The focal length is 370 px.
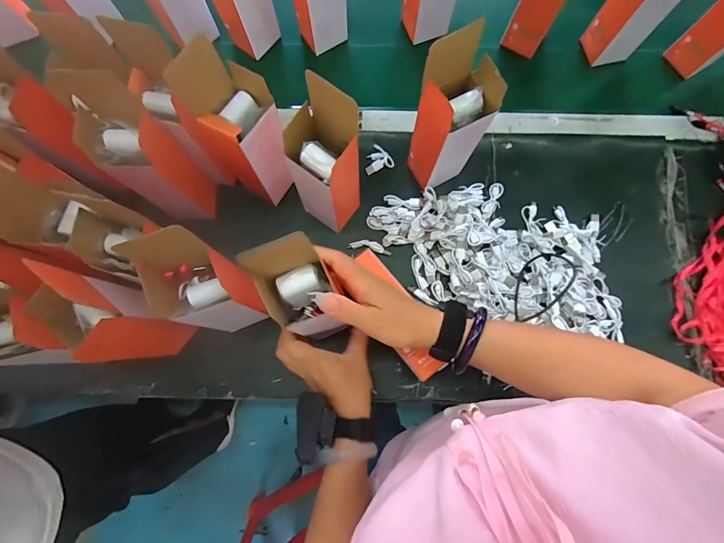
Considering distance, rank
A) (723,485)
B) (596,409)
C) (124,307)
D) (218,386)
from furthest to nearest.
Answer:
(218,386) → (124,307) → (596,409) → (723,485)

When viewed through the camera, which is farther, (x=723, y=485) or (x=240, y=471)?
(x=240, y=471)

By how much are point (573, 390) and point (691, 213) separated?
0.437m

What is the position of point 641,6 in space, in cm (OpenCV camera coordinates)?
(38.1, -36.2, 50.2)

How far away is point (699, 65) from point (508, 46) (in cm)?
29.3

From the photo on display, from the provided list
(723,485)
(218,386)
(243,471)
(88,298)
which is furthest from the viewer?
(243,471)

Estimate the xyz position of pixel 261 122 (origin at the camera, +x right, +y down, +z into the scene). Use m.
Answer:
(-0.113, -0.168, 0.414)

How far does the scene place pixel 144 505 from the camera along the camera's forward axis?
45.75 inches

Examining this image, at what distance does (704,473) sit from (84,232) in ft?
1.658

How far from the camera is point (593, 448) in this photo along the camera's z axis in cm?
24.2

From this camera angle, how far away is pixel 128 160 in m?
0.402

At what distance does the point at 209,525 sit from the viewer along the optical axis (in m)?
1.190

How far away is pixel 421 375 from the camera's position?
44.7 cm

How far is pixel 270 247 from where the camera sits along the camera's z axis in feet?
1.233

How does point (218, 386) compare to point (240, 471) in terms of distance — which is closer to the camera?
point (218, 386)

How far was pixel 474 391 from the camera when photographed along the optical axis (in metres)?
0.497

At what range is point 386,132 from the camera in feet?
1.887

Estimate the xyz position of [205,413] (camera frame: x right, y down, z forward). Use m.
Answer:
(-0.453, 0.409, 1.062)

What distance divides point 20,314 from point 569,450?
0.471 metres

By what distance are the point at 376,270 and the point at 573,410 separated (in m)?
0.268

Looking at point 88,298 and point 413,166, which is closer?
point 88,298

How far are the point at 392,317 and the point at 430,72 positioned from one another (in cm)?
24.9

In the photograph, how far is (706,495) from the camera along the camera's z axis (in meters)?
0.189
